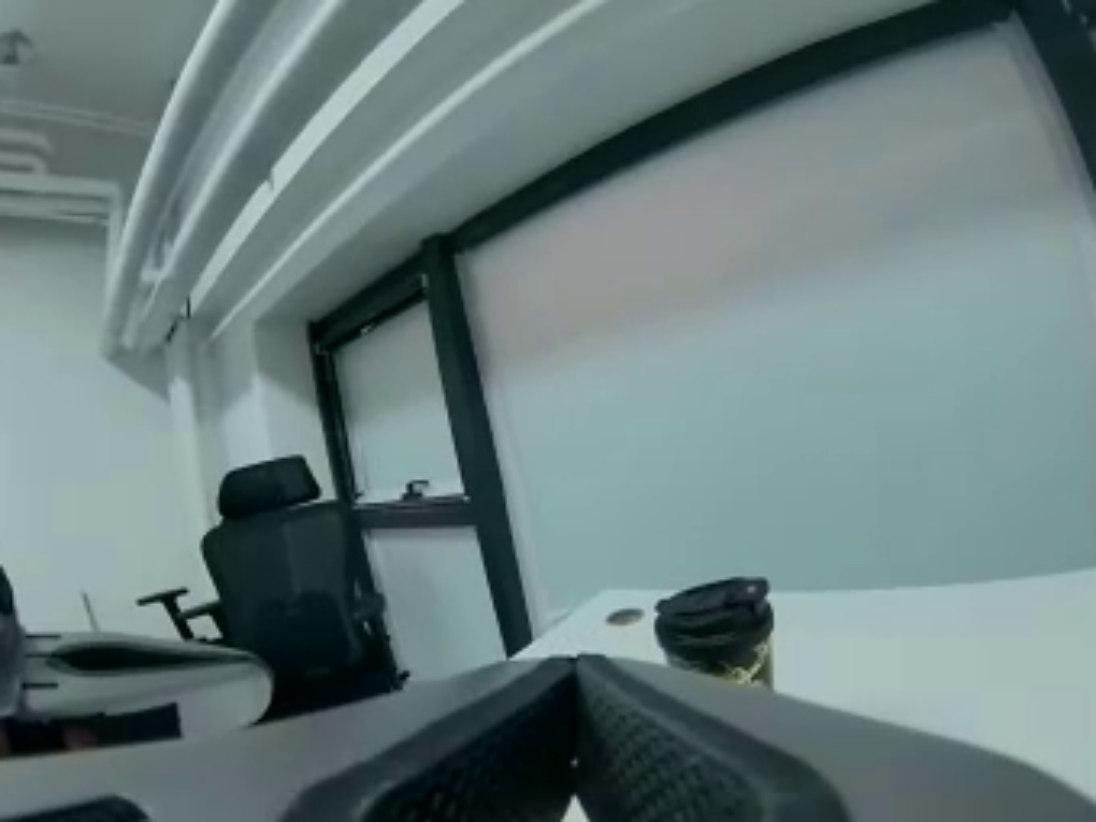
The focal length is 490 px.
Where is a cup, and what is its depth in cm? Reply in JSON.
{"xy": [714, 630], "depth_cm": 31.9}
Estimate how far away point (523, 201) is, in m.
1.310
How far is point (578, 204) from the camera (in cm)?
126.1
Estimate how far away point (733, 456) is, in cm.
109.4
